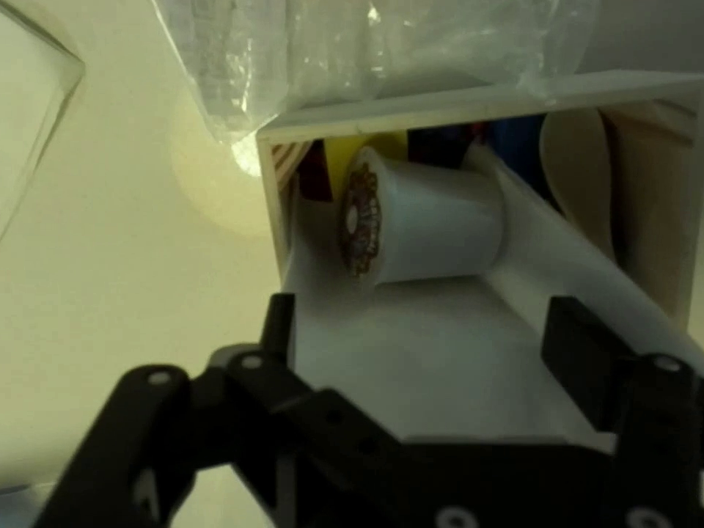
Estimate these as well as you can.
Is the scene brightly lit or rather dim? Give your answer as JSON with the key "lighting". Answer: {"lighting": "rather dim"}
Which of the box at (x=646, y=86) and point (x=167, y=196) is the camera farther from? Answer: point (x=167, y=196)
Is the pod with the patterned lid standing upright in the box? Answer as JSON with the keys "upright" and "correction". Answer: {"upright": false, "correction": "The pod is lying on its side, with its patterned lid facing left."}
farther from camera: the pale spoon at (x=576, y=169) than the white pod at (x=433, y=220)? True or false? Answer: True.
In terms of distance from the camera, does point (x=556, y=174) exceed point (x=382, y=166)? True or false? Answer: True.
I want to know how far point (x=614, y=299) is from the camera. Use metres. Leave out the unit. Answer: 0.152
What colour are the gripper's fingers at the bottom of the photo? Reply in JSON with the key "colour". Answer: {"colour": "black"}
